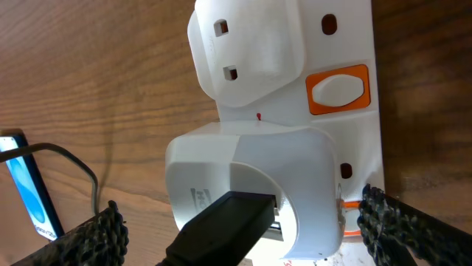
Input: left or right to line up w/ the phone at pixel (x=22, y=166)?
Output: I'm going with left.
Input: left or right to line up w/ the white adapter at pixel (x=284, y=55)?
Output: I'm going with right.
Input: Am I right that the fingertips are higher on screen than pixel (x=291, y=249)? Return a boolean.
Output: True.
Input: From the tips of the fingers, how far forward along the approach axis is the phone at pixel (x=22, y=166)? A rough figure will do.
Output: 18 centimetres along the approach axis.
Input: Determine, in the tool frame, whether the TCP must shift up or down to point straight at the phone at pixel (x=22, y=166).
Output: Go down.
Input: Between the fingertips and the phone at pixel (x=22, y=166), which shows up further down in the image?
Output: The fingertips are further down in the image.
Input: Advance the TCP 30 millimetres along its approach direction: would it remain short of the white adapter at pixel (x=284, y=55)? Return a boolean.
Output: false
